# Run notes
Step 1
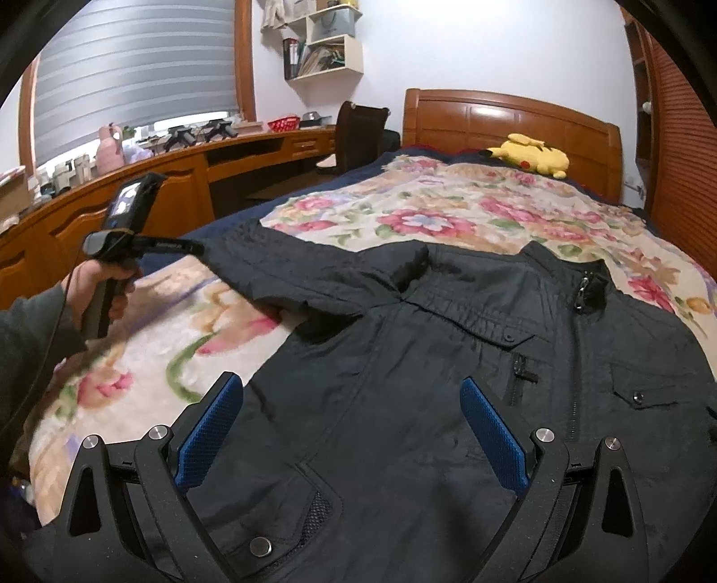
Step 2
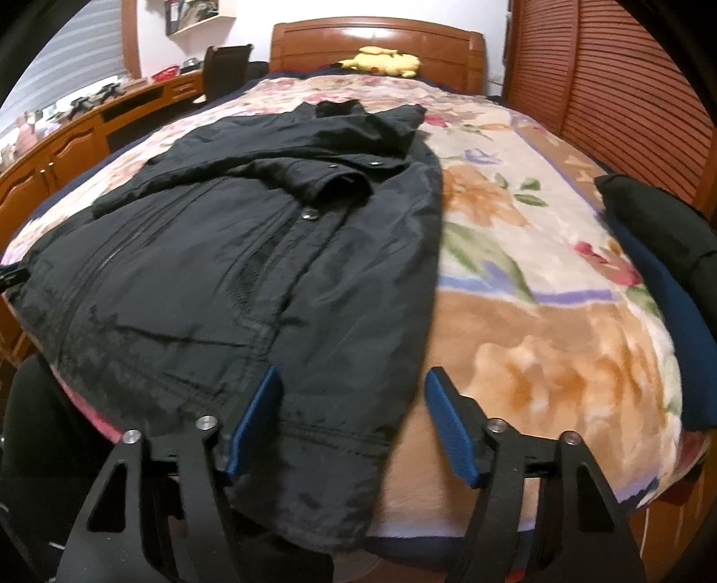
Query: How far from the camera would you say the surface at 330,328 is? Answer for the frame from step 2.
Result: 0.137 metres.
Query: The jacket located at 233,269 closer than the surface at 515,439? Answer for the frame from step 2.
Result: No
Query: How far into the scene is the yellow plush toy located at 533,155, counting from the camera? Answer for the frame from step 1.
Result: Estimated at 1.061 metres.
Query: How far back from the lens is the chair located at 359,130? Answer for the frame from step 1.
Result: Looks like 1.131 metres.
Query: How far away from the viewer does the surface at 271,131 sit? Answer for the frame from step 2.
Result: Estimated at 0.310 metres.
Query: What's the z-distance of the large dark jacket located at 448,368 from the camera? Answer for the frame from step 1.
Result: 0.218 metres, roughly.
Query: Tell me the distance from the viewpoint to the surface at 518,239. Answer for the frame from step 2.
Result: Maybe 0.230 metres.
